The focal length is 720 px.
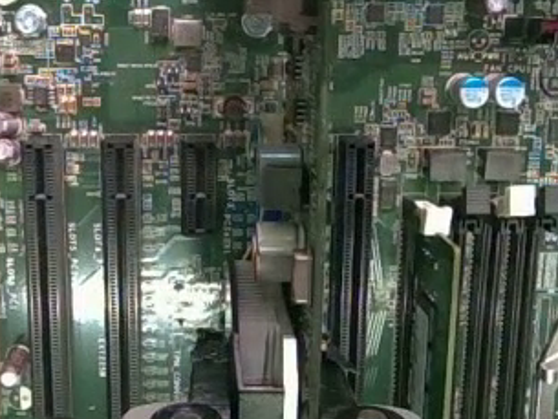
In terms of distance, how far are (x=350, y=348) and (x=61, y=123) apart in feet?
0.33

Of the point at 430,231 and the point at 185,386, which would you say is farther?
the point at 185,386

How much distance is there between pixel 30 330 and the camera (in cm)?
19.9

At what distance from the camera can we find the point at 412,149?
0.20 meters

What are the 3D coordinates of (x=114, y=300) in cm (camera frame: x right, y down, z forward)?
(-4.6, 2.5, 20.0)

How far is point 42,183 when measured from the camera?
0.19 meters

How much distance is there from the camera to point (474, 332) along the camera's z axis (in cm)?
21.1

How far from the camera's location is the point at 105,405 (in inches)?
8.16

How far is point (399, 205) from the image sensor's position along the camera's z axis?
0.20 m

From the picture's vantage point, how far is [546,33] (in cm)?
17.6

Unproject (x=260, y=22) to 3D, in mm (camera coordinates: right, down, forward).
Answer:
(-5, -49, 184)

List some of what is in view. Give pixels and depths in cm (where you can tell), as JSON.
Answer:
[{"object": "green motherboard", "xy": [107, 55], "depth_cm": 18.3}, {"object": "gpu", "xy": [266, 348]}]

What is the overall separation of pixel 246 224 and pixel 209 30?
0.175ft

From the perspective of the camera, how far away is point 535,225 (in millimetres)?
204

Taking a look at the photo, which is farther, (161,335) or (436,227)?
(161,335)

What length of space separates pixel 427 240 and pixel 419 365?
0.04m

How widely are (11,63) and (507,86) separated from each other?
129 millimetres
